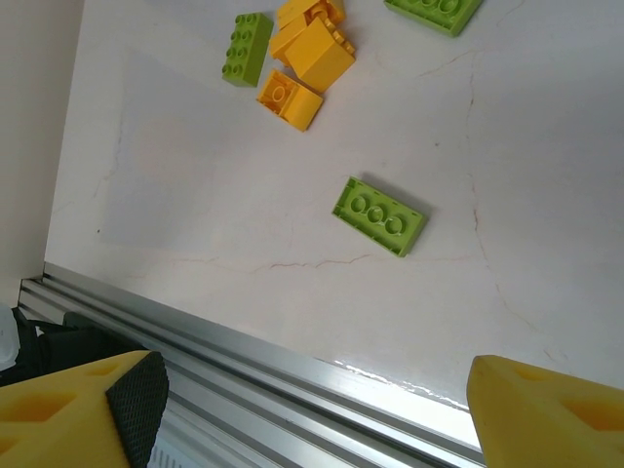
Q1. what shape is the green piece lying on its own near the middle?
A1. rectangular, with round tubes inside

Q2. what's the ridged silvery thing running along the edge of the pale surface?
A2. It looks like a set of metal rails or a grooved metal profile.

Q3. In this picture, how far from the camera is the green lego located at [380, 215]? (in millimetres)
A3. About 268 millimeters

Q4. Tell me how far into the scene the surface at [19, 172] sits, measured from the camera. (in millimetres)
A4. About 663 millimeters

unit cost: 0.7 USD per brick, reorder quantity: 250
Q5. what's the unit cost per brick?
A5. 0.7 USD

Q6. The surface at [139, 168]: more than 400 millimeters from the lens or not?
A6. Yes

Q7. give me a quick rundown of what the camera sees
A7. A pale, marble-like surface with thin brownish veins has green and yellow toy building bricks scattered on it. Silvery metal rails run along its lower edge. Two yellow gripper fingers poke in at the bottom corners.

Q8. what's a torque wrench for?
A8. It tightens a bolt or nut to a specific torque.

